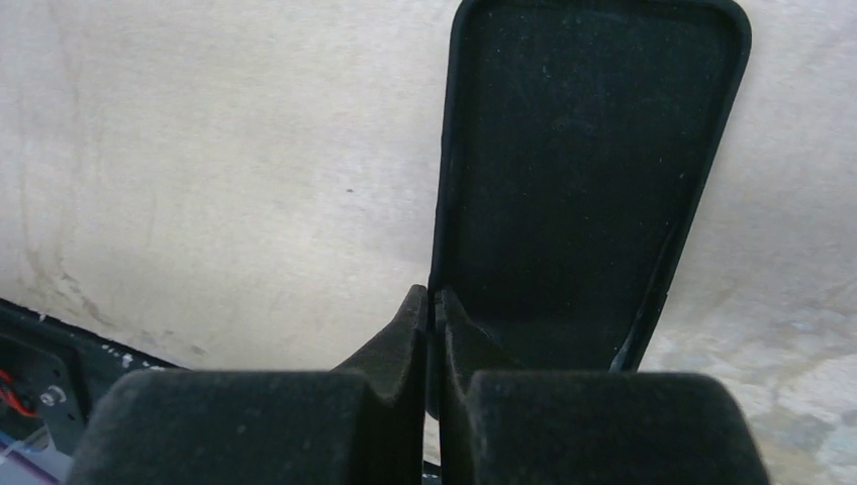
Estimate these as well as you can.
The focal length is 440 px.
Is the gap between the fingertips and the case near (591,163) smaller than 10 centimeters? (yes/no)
Yes
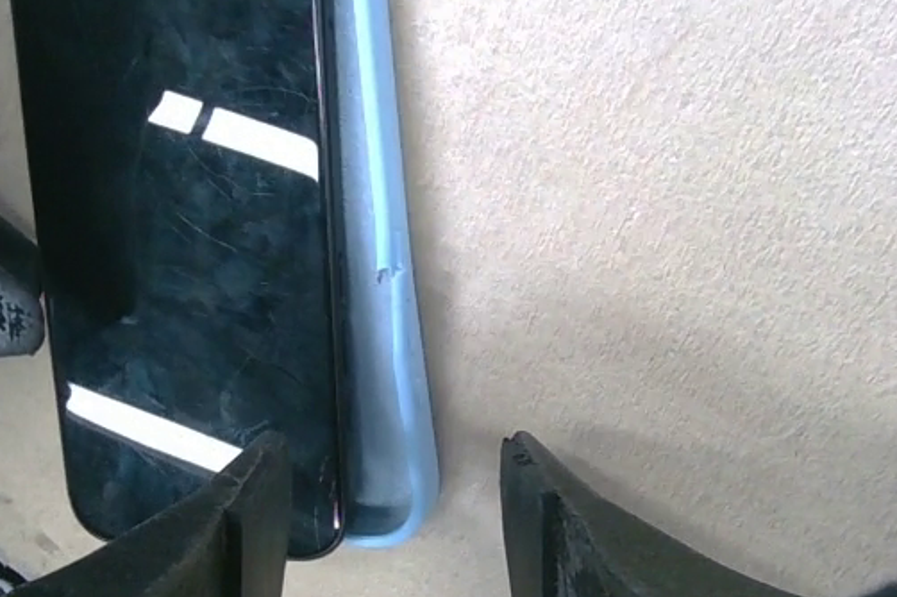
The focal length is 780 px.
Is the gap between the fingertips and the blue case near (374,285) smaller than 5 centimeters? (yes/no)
Yes
